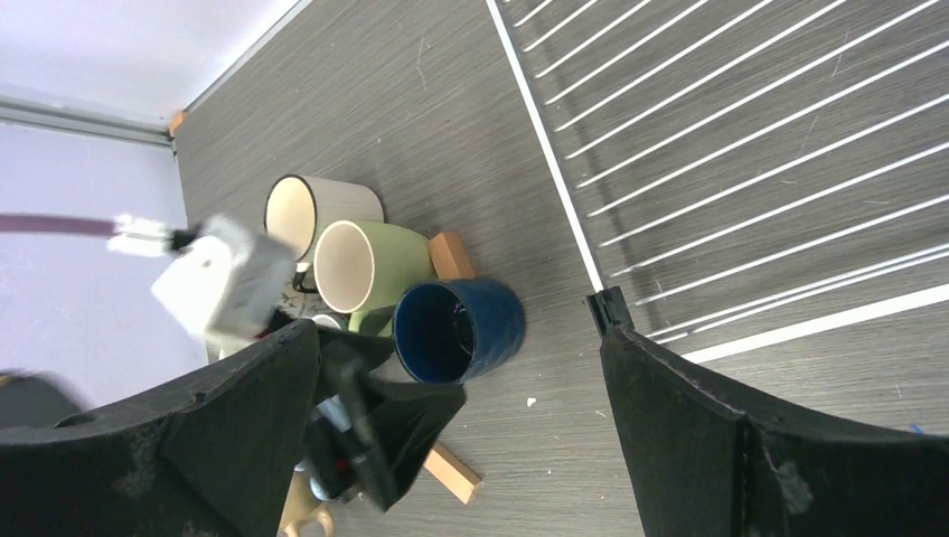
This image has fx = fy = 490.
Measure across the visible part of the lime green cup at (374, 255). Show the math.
True span ~ 10.2 cm
Edges: (321, 294), (411, 230)
Span in pixels = sqrt((411 - 321)**2 + (294 - 230)**2) = 110 px
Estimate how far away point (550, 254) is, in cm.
42.1
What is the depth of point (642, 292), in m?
0.38
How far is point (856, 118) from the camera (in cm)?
29.5
